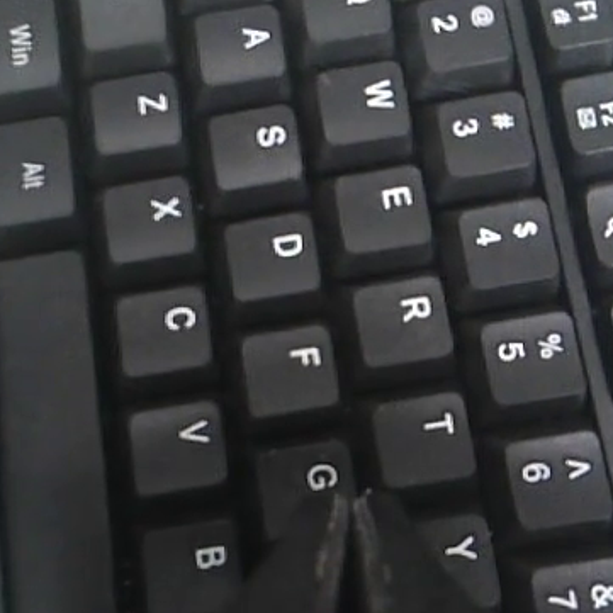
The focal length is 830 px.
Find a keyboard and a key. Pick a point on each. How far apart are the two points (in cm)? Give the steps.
Keyboard: pixel (240, 253), depth ≈ 13.5 cm
Key: pixel (24, 158), depth ≈ 14.1 cm
Gap in the image plane ≈ 4.0 cm
Depth gap = 14.1 − 13.5 = 0.6 cm
Distance = √(gap in the image plane² + depth gap²) = √(4.0² + 0.6²) = 4.0 cm
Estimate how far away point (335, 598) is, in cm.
8.8
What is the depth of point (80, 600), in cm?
12.7
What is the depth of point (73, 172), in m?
0.140
